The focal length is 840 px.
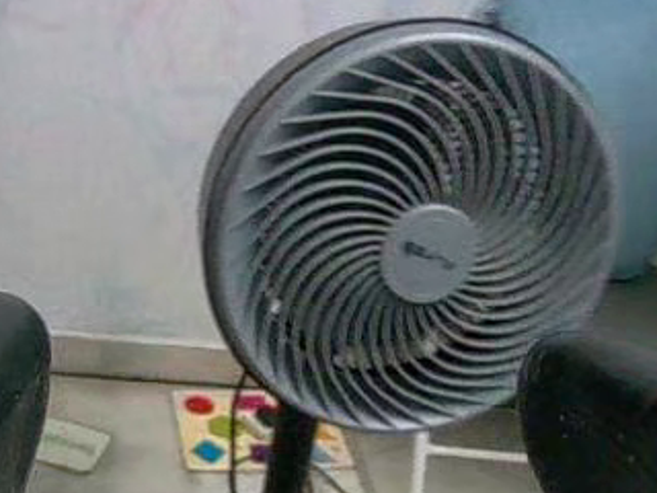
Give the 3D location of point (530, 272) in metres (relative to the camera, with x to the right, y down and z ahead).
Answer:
(0.127, 0.017, 0.552)

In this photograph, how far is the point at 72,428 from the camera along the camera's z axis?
1.224 meters

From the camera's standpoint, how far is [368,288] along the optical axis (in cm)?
51.7

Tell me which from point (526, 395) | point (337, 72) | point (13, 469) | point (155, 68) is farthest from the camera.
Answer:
point (155, 68)

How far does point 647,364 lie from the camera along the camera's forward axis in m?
0.088

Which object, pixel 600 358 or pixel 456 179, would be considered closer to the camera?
pixel 600 358

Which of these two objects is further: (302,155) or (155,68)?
(155,68)

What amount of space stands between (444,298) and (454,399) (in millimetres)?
75

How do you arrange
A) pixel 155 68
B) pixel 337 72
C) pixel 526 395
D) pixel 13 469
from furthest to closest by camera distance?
1. pixel 155 68
2. pixel 337 72
3. pixel 526 395
4. pixel 13 469

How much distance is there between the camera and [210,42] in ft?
3.901

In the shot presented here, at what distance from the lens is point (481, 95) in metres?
0.500

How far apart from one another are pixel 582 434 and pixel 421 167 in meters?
0.414

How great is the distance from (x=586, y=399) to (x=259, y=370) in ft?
1.400

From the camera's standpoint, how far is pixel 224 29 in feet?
3.893

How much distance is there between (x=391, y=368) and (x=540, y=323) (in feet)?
0.335

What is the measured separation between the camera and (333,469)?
127.1 cm

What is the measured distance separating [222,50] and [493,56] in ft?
2.499

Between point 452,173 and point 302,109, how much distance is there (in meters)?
0.101

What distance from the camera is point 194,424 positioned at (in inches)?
51.04

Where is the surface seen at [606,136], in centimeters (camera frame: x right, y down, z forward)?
(16.6, -6.5, 53.2)

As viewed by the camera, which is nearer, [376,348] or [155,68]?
[376,348]

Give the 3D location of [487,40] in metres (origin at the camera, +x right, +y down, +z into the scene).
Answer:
(0.087, -0.114, 0.489)

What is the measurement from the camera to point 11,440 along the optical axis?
8.1 centimetres
